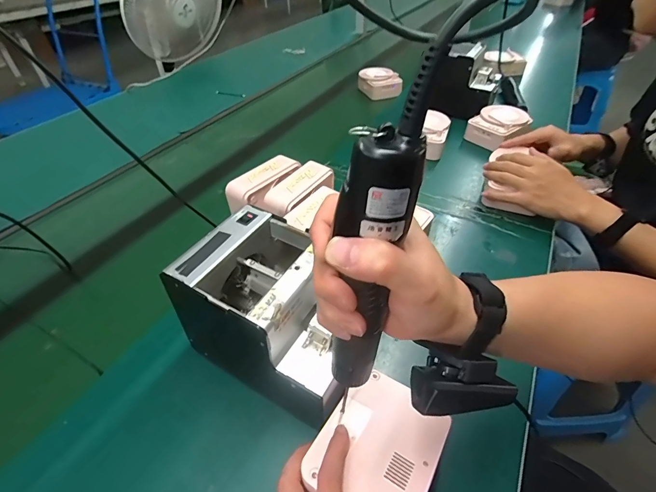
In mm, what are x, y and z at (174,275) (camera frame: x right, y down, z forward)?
(-142, 27, 330)

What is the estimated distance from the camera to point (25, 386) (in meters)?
0.421

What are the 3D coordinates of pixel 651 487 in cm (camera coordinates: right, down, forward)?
(89.0, 66.6, 98.0)

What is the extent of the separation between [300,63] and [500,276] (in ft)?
3.947

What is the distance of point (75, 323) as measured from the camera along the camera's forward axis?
49.1cm

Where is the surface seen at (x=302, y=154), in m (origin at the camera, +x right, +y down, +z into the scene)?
(-0.077, -0.278, 1.084)

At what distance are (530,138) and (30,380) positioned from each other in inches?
33.59

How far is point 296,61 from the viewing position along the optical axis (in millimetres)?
1395

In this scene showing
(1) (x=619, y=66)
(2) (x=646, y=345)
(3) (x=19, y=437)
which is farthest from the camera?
(1) (x=619, y=66)

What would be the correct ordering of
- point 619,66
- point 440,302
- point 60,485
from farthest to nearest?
1. point 619,66
2. point 60,485
3. point 440,302

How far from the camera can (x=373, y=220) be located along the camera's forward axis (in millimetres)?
186

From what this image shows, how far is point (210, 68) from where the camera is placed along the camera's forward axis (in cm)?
116.7

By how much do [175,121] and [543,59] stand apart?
2.071m

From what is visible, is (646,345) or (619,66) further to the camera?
(619,66)

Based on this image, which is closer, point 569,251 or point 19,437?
point 19,437

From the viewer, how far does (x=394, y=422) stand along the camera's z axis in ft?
1.085

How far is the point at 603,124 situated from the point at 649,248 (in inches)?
89.42

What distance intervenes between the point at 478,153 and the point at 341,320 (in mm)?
721

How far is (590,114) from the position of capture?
2.157 meters

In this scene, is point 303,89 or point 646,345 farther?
point 303,89

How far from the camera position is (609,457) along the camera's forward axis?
1017mm

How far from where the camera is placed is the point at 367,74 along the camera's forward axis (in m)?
1.048

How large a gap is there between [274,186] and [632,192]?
64.4 centimetres
